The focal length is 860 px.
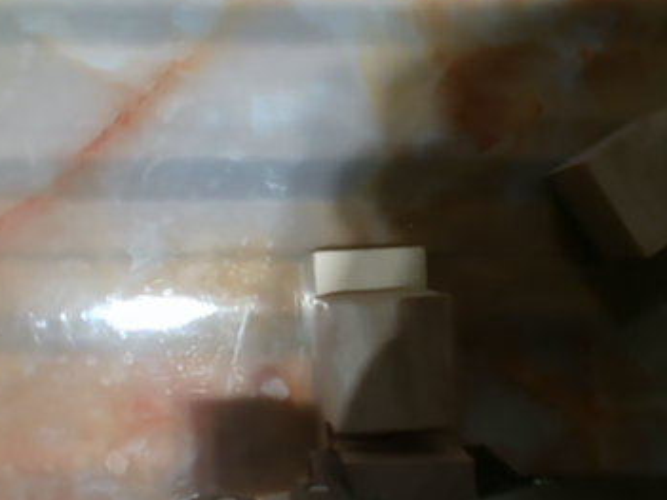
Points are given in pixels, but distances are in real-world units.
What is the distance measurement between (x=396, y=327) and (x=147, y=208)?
9.1cm

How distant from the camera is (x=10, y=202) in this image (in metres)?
0.244

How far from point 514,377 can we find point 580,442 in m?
0.027

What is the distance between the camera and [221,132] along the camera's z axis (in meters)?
0.251

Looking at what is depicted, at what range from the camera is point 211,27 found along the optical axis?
0.251 metres

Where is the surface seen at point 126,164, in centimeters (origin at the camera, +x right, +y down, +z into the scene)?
(-6.0, -2.5, 24.8)

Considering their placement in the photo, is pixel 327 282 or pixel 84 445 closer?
pixel 327 282

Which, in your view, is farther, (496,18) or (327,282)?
(496,18)

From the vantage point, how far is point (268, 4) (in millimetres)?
253

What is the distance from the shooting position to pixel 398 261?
0.225 meters

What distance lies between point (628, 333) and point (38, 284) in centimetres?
17.3

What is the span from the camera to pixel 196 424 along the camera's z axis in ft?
0.813

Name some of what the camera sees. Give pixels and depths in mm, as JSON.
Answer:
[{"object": "block", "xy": [384, 362], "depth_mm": 196}]

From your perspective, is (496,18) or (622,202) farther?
(496,18)

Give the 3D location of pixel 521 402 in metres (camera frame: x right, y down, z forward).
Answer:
(0.055, 0.045, 0.258)

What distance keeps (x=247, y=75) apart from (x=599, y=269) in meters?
0.118

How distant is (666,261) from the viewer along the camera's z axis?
0.263 m

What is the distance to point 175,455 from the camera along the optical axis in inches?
9.72
